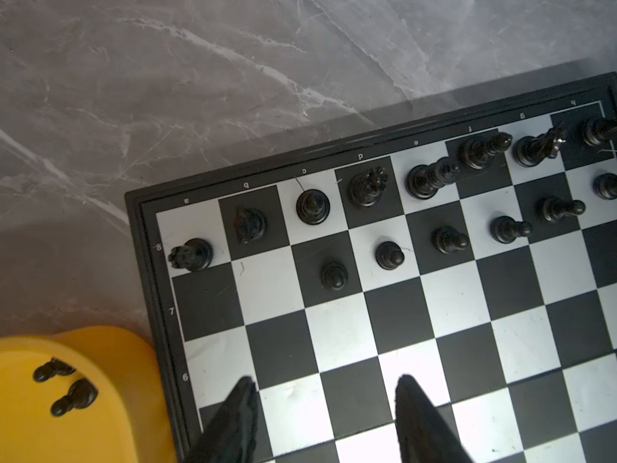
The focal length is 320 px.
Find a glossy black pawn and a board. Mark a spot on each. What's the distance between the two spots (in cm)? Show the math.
Glossy black pawn: at (507, 228), depth ≈ 18.6 cm
Board: at (532, 331), depth ≈ 19.4 cm
Offset across the image ≈ 6.2 cm
Depth offset = 19.4 - 18.6 = 0.8 cm
Straight-line distance = √(offset across the image² + depth offset²) = √(6.2² + 0.8²) = 6.3 cm
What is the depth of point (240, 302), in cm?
18.6
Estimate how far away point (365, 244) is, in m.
0.192
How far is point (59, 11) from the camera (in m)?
0.212
